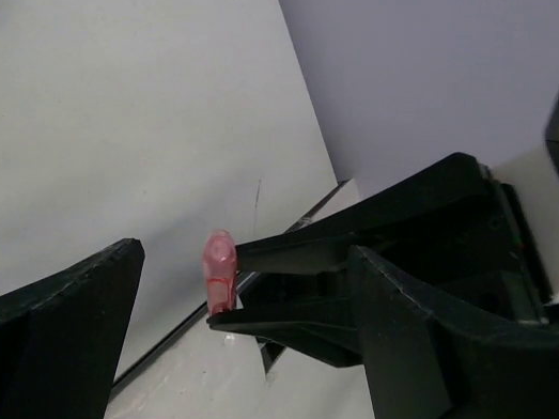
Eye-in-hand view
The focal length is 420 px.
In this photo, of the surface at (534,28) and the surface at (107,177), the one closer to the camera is the surface at (107,177).
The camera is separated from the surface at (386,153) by 746 mm.
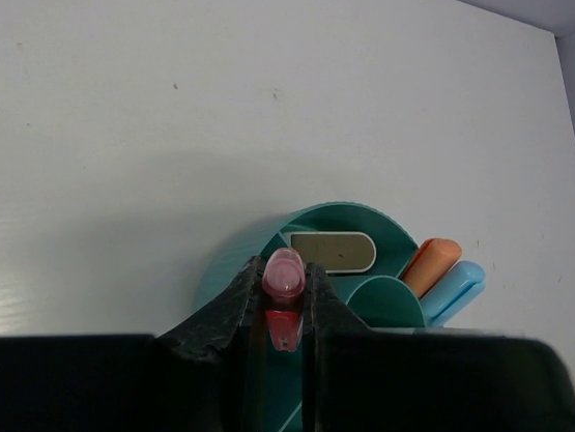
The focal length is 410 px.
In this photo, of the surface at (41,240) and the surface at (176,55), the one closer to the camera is the surface at (41,240).
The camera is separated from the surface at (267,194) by 318 mm.
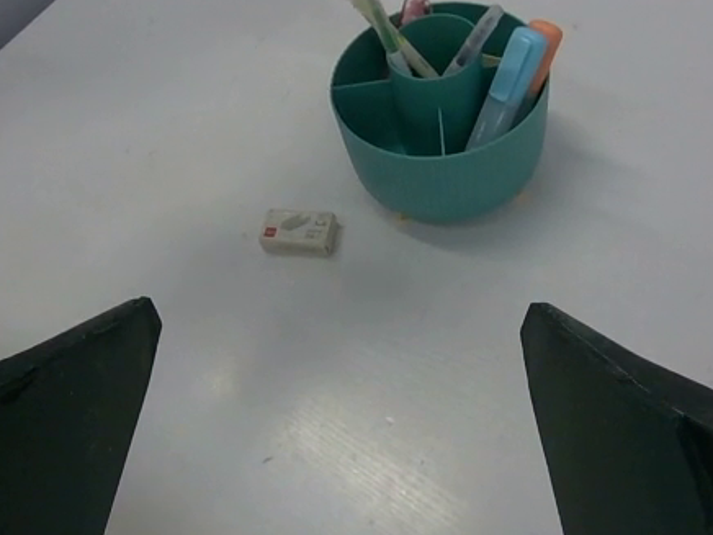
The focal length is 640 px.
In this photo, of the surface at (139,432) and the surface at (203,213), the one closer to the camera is the surface at (139,432).
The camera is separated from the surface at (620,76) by 513 mm.
